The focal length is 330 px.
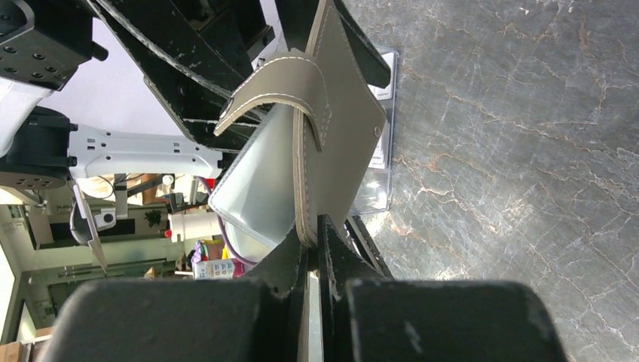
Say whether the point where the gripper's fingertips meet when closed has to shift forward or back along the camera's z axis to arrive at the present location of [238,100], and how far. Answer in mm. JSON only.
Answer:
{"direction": "back", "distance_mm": 22}

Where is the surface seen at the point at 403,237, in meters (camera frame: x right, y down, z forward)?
(0.099, 0.064, 0.378)

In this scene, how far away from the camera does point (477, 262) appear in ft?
0.977

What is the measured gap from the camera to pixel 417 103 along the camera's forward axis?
35.8cm

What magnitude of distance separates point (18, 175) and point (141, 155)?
13.2 centimetres

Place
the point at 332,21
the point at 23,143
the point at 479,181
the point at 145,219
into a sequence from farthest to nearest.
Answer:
the point at 145,219, the point at 23,143, the point at 479,181, the point at 332,21

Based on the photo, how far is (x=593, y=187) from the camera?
0.222m

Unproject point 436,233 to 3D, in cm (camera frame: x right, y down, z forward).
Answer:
(12.3, 5.3, 33.7)

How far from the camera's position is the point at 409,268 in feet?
1.217

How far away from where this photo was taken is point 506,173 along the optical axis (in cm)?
27.3

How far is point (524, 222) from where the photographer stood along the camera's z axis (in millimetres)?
262

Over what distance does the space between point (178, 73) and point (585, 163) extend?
0.266 meters

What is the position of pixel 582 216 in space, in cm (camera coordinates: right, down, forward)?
(18.7, 2.4, 22.7)

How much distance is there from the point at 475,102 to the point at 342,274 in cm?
27.5

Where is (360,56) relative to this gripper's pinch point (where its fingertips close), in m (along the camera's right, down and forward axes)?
(0.025, -0.087, 0.032)

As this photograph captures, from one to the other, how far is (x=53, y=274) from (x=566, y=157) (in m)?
5.913

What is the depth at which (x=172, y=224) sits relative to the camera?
0.996 meters

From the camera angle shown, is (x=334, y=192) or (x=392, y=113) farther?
(x=392, y=113)

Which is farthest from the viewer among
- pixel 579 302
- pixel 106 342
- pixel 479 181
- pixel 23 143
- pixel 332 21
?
pixel 23 143

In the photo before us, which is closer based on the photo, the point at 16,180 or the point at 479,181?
the point at 479,181

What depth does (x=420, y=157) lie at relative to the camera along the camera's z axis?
35.5 cm

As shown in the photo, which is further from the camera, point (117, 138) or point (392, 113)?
point (117, 138)

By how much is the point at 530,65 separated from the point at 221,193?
258mm

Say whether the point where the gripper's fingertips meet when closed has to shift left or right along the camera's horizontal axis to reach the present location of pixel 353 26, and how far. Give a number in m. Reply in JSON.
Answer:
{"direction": "right", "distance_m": 0.020}

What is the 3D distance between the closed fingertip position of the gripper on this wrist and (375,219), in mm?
284

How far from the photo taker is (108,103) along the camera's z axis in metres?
0.708

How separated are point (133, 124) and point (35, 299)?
5.273 metres
